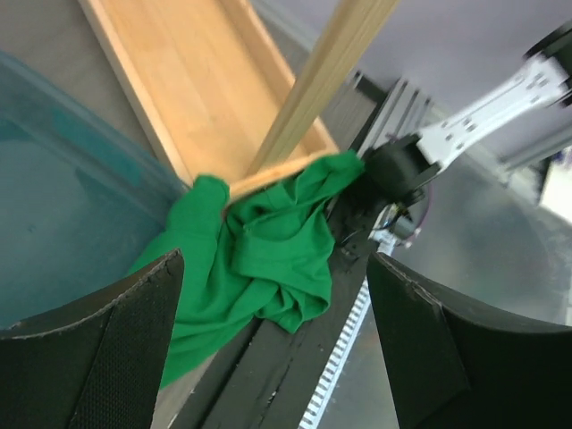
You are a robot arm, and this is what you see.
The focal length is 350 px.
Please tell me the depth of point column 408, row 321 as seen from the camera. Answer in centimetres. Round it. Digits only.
10

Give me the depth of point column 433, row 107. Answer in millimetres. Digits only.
721

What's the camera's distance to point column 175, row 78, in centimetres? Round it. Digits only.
52

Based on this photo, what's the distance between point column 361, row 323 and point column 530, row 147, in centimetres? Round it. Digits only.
51

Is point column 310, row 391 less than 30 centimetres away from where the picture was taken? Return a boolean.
false

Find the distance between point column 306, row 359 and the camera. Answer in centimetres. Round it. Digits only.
45

